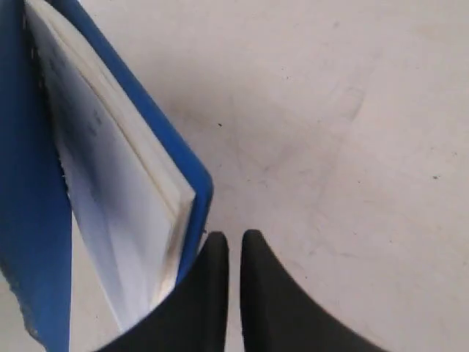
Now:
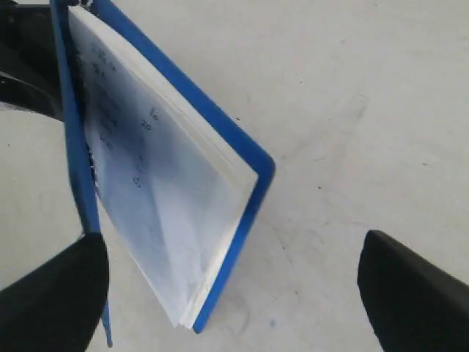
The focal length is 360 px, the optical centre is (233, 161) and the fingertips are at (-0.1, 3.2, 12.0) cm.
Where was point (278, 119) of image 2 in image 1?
[262, 124]
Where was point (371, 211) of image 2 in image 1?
[364, 238]
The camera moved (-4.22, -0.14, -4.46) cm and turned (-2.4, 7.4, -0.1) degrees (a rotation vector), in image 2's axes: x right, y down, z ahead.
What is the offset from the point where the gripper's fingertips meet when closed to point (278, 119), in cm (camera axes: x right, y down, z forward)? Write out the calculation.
Match in image 1: (262, 124)
Lens distortion: small
With the camera's turn undone = (262, 124) rotated by (2.4, -7.4, 0.1) degrees = (216, 109)
Shift in x = 216 - 278 = -62 px
Pixels from centre = 216 - 233 = -17 px
Depth = (focal length * move right - pixels from centre * move ahead) / shift = (360 * (-4.22) - (-17) * (-4.46)) / (-62) = (-1519.2 - 75.82) / (-62) = -1595.02 / (-62) = 25.7 cm
Right of the camera = (x - centre x) * depth / focal length = (278 - 233) * 25.7 / 360 = 3.2 cm
Down from the camera = (y - centre y) * depth / focal length = (119 - 161) * 25.7 / 360 = -3.0 cm
From the fingertips = (right, down, depth) - fingertips = (3.2, -3.0, 25.7) - (-0.1, 3.2, 12.0) = (3.3, -6.2, 13.7) cm
Between the fingers? no
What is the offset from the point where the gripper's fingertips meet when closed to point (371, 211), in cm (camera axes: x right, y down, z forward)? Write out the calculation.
Match in image 1: (364, 238)
Lens distortion: small
With the camera's turn undone = (364, 238) rotated by (2.4, -7.4, 0.1) degrees = (313, 220)
Shift in x = 313 - 371 = -58 px
Pixels from centre = 313 - 233 = 80 px
Depth = (focal length * move right - pixels from centre * move ahead) / shift = (360 * (-4.22) - 80 * (-4.46)) / (-58) = (-1519.2 - (-356.8)) / (-58) = -1162.4 / (-58) = 20.0 cm
Right of the camera = (x - centre x) * depth / focal length = (371 - 233) * 20.0 / 360 = 7.7 cm
Down from the camera = (y - centre y) * depth / focal length = (211 - 161) * 20.0 / 360 = 2.8 cm
From the fingertips = (right, down, depth) - fingertips = (7.7, 2.8, 20.0) - (-0.1, 3.2, 12.0) = (7.8, -0.4, 8.0) cm
Between the fingers? no
